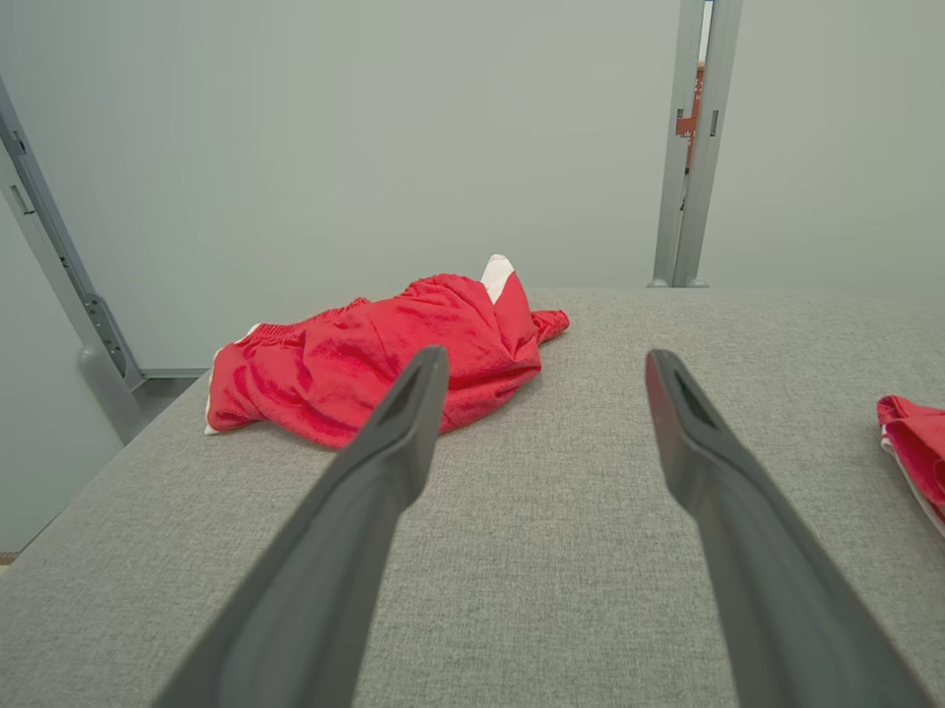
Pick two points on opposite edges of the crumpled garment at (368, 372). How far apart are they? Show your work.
Actual size ~ 25.7 cm
Endpoints: (205, 421), (565, 315)
Size in pixels = sqrt((565 - 205)**2 + (421 - 315)**2) = 375 px
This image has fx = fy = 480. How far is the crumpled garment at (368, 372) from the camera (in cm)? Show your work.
Distance from the camera = focal length * actual size / size in pixels = 480 * 25.7 / 375 = 32.9 cm
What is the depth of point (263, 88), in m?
0.67
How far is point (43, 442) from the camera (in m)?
0.57
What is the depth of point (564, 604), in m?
0.20
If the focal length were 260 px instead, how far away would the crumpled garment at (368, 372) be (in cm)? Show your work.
Distance from the camera = focal length * actual size / size in pixels = 260 * 25.7 / 375 = 17.8 cm
